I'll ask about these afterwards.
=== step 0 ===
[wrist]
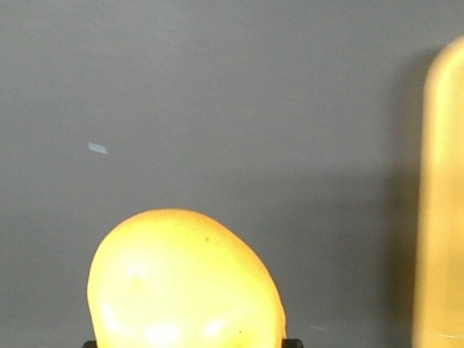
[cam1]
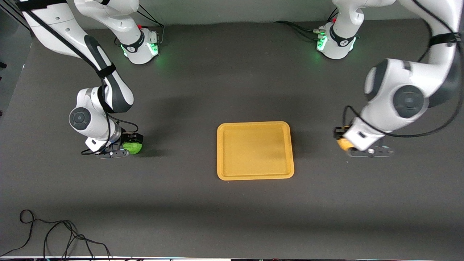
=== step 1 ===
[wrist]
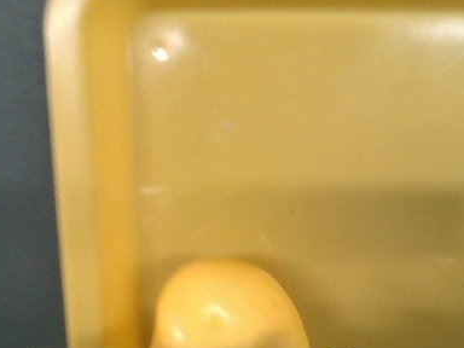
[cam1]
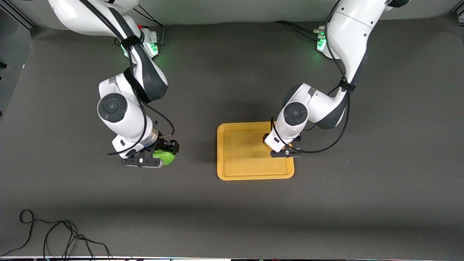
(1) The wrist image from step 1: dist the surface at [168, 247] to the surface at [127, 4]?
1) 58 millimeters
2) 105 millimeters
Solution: 2
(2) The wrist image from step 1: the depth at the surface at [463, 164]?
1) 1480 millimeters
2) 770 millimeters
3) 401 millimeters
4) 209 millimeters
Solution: 4
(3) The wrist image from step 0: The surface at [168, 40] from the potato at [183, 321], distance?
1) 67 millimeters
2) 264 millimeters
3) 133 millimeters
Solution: 2
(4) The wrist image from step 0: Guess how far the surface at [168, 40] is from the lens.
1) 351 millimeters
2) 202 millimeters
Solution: 1
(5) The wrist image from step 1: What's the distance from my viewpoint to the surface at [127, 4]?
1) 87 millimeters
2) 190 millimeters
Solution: 2
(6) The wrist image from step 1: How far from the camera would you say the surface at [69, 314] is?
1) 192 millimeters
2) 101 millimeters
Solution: 1
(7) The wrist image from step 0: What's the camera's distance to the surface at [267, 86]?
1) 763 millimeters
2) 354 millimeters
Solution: 2
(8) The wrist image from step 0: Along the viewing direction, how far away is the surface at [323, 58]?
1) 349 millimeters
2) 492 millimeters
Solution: 1
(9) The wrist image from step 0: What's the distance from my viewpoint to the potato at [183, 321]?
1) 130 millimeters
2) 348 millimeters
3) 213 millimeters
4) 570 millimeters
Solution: 1
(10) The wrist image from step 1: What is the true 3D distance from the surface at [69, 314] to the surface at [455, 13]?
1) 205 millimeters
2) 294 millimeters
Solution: 1
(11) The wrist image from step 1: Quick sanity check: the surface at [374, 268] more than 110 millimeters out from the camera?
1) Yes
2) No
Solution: 1
